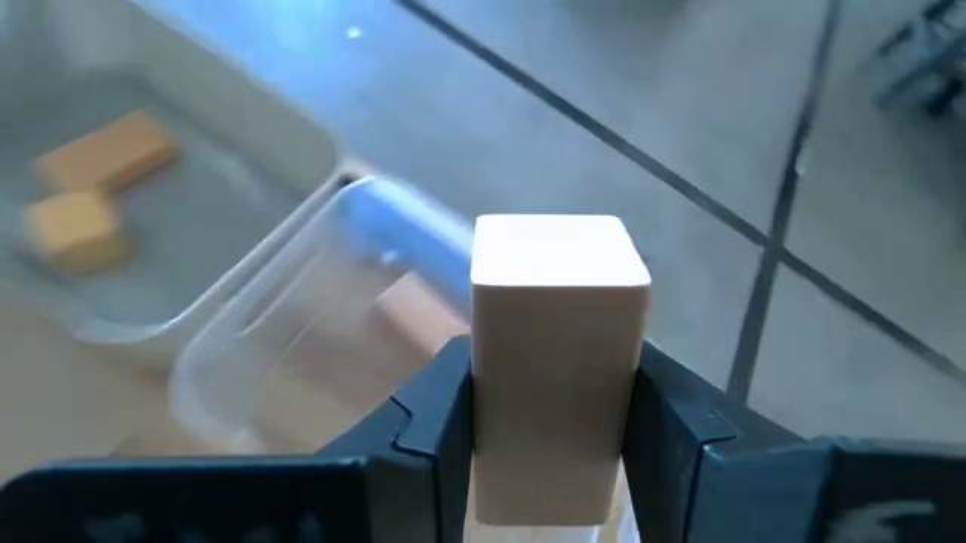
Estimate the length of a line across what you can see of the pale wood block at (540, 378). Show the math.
Actual size ≈ 2.7 cm
Endpoints: (474, 377), (633, 380)
Size in pixels = √((633 - 474)² + (380 - 377)²) = 159 px
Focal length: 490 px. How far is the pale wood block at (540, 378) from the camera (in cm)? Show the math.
Depth = focal length · actual size / size in pixels = 490 · 2.7 / 159 = 8.3 cm
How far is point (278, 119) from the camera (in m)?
0.27
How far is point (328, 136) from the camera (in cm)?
25.3
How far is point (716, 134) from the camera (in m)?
2.02
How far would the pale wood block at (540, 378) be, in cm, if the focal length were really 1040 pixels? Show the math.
Depth = focal length · actual size / size in pixels = 1040 · 2.7 / 159 = 17.7 cm
